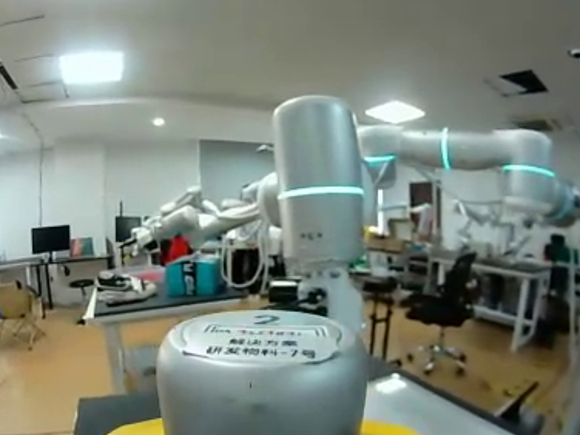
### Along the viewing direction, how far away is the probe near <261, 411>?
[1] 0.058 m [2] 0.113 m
1

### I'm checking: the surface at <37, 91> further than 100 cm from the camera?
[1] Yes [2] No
1

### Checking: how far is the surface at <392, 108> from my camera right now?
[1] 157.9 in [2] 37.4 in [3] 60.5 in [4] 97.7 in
1

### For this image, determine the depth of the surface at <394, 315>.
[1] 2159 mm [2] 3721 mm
2

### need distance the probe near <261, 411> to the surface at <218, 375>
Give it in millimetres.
12 mm.

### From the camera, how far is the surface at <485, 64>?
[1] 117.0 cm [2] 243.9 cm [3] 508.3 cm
2

